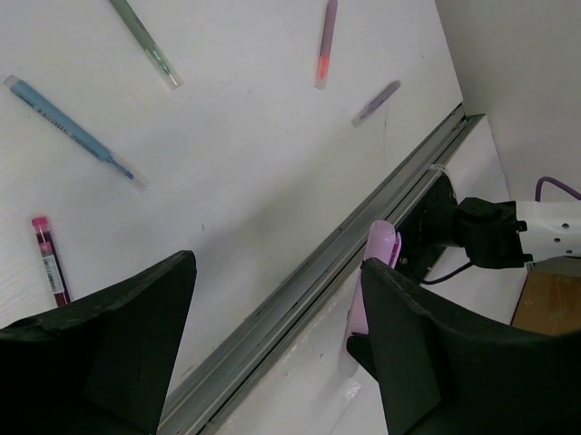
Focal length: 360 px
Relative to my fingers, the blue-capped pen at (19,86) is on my left.
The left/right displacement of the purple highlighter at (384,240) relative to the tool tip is 6.0 cm to the right.
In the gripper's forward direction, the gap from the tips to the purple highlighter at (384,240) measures 4.2 cm.
